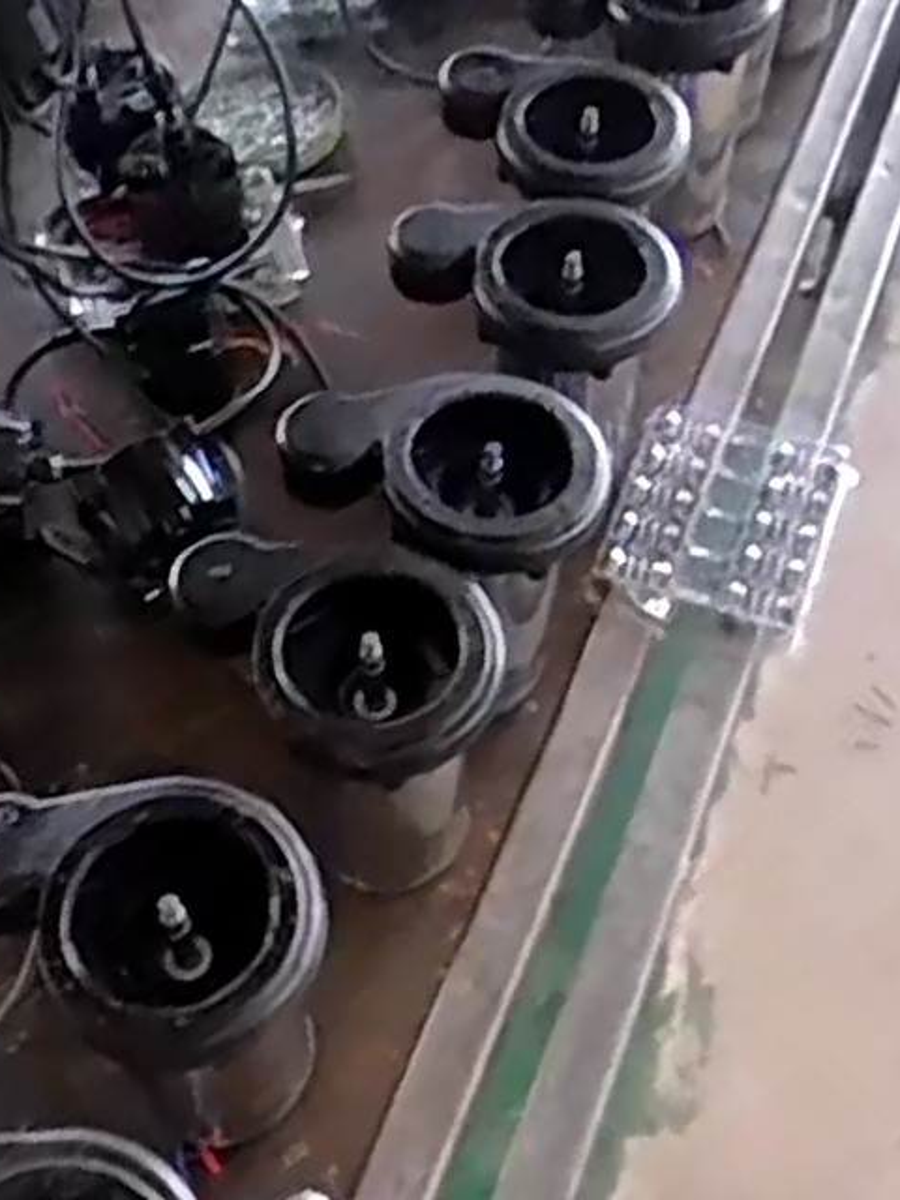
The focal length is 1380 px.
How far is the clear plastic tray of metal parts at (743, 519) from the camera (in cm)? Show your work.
Endpoints: (616, 502), (826, 557)
Physical span ≈ 14.2 cm
Span in the image = √((826 - 616)² + (557 - 502)²) = 217 px
Distance = focal length · physical span / span in the image = 1380 · 14.2 / 217 = 90.3 cm
